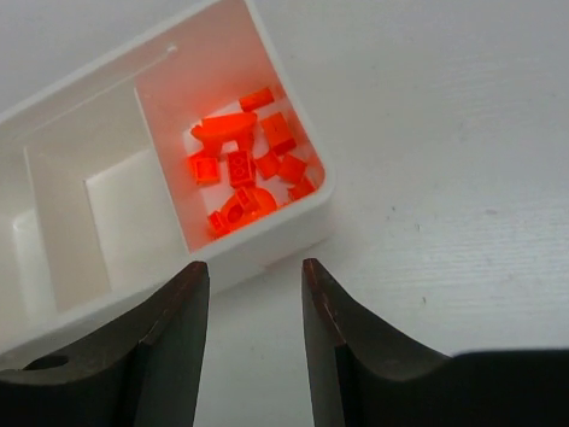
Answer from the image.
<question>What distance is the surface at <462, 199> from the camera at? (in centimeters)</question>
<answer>29.5 cm.</answer>
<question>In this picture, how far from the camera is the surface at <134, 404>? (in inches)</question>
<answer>2.7 in.</answer>
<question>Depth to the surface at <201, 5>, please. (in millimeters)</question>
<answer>267 mm.</answer>
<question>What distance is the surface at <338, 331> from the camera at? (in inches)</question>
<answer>3.5 in.</answer>
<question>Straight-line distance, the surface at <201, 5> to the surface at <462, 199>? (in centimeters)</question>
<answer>19.3 cm.</answer>
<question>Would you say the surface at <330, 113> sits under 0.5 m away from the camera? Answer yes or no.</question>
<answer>Yes.</answer>
